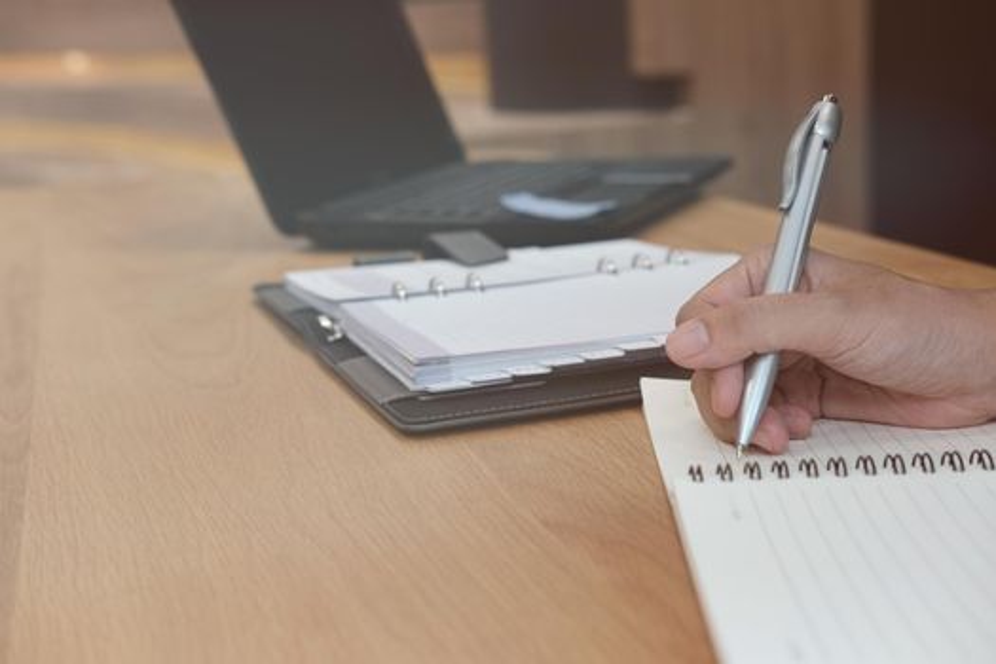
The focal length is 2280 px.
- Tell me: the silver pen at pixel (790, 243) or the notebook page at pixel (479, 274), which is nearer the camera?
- the silver pen
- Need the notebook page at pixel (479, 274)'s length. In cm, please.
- approx. 20.3 cm
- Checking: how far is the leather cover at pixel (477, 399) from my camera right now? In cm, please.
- approx. 92.9 cm
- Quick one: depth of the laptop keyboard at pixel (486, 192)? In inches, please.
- approx. 54.5 in
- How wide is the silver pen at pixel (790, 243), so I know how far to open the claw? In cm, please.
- approx. 1.1 cm
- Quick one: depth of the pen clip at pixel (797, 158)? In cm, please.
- approx. 87.7 cm
